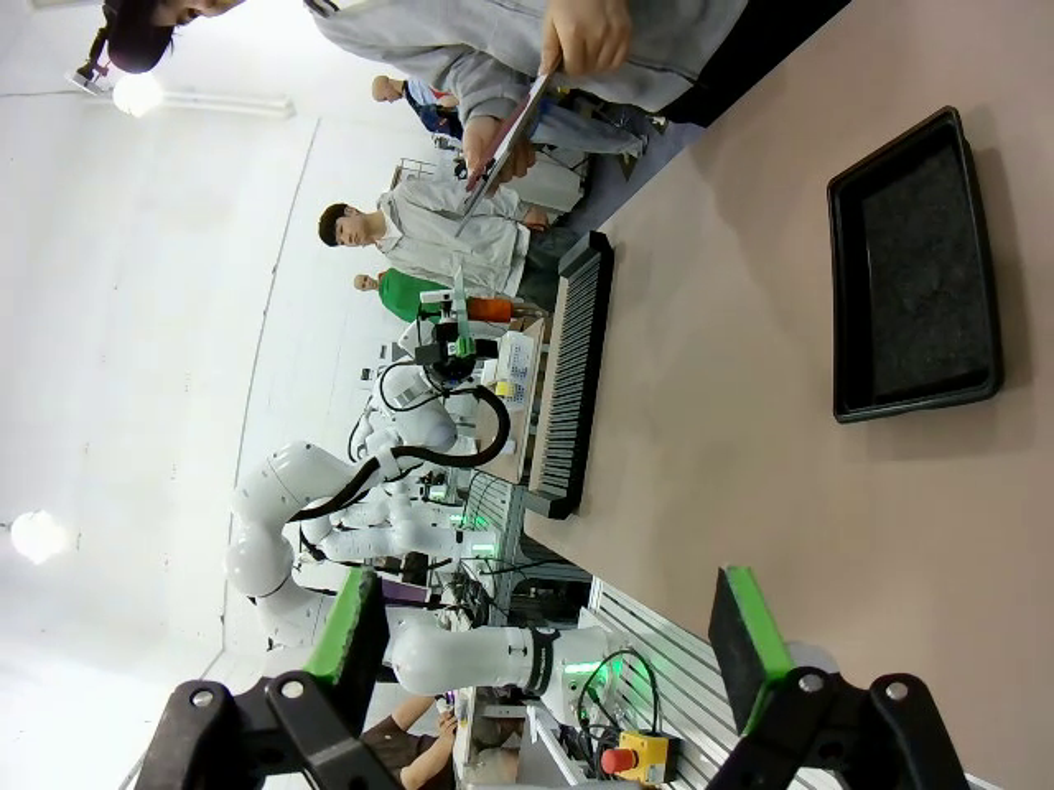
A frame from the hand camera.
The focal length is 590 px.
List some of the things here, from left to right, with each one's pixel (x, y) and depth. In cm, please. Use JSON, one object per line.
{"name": "yellow emergency stop box", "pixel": [656, 754], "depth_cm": 72.8}
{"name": "black plastic tray", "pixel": [916, 308], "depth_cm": 32.2}

